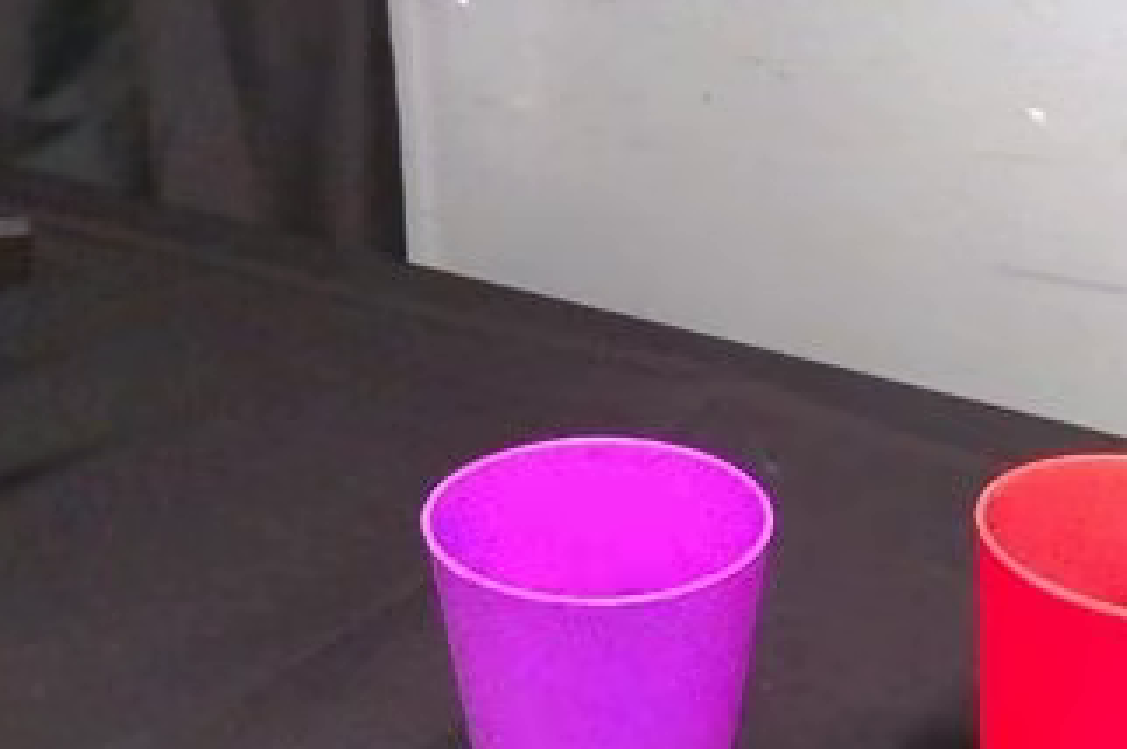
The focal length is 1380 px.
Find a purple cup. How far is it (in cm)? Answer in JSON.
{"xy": [596, 561], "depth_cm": 28.7}
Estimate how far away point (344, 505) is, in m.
0.425
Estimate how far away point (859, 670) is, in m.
0.350
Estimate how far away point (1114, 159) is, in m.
0.728
